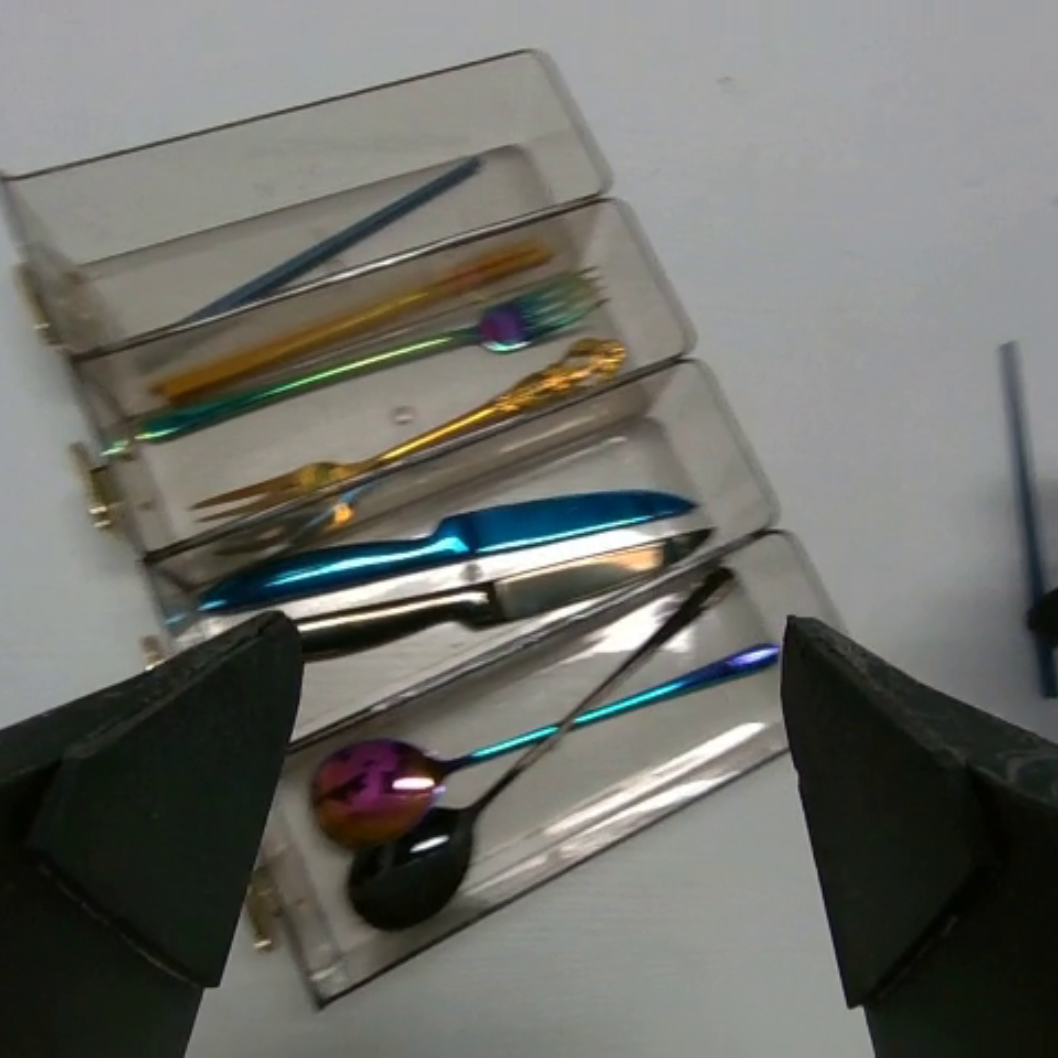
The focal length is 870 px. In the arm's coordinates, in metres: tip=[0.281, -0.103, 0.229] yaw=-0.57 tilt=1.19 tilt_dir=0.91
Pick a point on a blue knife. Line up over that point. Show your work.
Blue knife: pixel (512, 527)
Where the gripper would land: (446, 729)
Offset right in the picture ~ 0.025 m
Offset up in the picture ~ 0.087 m
Picture right, in the arm's axes = (cos(yaw), sin(yaw)) = (cos(-0.57), sin(-0.57)) = (0.842, -0.540)
Picture up, in the arm's axes = (-sin(yaw), cos(yaw)) = (0.540, 0.842)
Move = offset right * picture right + offset up * picture up = 0.025 * (0.842, -0.540) + 0.087 * (0.540, 0.842) = (0.068, 0.060) m
Target = tip + move = (0.281, -0.103) + (0.068, 0.060) = (0.349, -0.043) m
Length of the move = sqrt(0.068**2 + 0.060**2) = 0.091 m
Lined up to begin with (within 0.02 m)? 0.091 >= 0.02, so no
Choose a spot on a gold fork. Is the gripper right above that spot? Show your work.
Gold fork: pixel (591, 362)
Where the gripper would land: (446, 729)
Offset right in the picture ~ 0.061 m
Offset up in the picture ~ 0.171 m
Picture right, in the arm's axes = (cos(yaw), sin(yaw)) = (cos(-0.57), sin(-0.57)) = (0.842, -0.540)
Picture up, in the arm's axes = (-sin(yaw), cos(yaw)) = (0.540, 0.842)
Move = offset right * picture right + offset up * picture up = 0.061 * (0.842, -0.540) + 0.171 * (0.540, 0.842) = (0.144, 0.111) m
Target = tip + move = (0.281, -0.103) + (0.144, 0.111) = (0.425, 0.008) m
Length of the move = sqrt(0.144**2 + 0.111**2) = 0.182 m
Lined up (within 0.02 m)? 0.182 >= 0.02, so no
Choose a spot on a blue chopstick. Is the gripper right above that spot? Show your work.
Blue chopstick: pixel (468, 166)
Where the gripper would land: (446, 729)
Offset right in the picture ~ -0.002 m
Offset up in the picture ~ 0.272 m
Picture right, in the arm's axes = (cos(yaw), sin(yaw)) = (cos(-0.57), sin(-0.57)) = (0.842, -0.540)
Picture up, in the arm's axes = (-sin(yaw), cos(yaw)) = (0.540, 0.842)
Move = offset right * picture right + offset up * picture up = -0.002 * (0.842, -0.540) + 0.272 * (0.540, 0.842) = (0.145, 0.230) m
Target = tip + move = (0.281, -0.103) + (0.145, 0.230) = (0.426, 0.127) m
Length of the move = sqrt(0.145**2 + 0.230**2) = 0.272 m
Lined up (within 0.02 m)? 0.272 >= 0.02, so no
